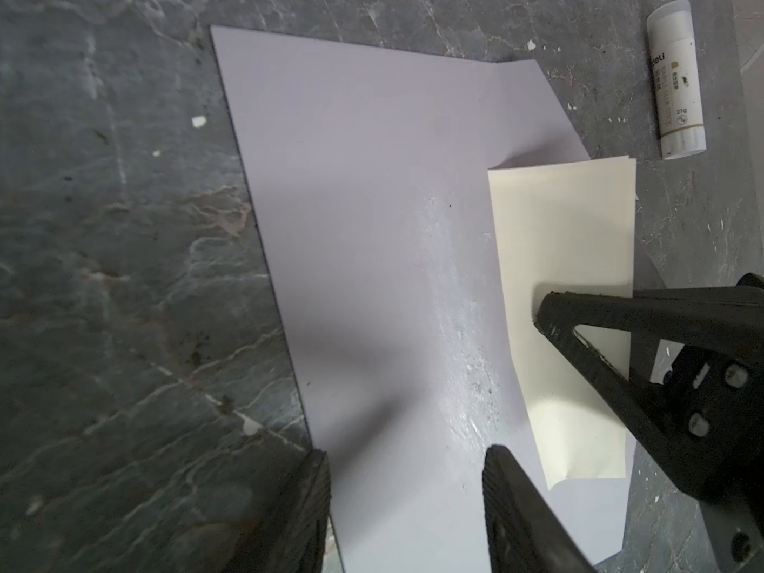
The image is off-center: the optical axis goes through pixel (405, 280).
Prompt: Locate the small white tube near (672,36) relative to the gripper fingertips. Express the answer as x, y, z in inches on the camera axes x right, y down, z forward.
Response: (7.3, -7.8, 6.1)

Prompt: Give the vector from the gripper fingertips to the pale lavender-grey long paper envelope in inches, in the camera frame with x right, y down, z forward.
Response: (-0.4, -3.5, 0.8)

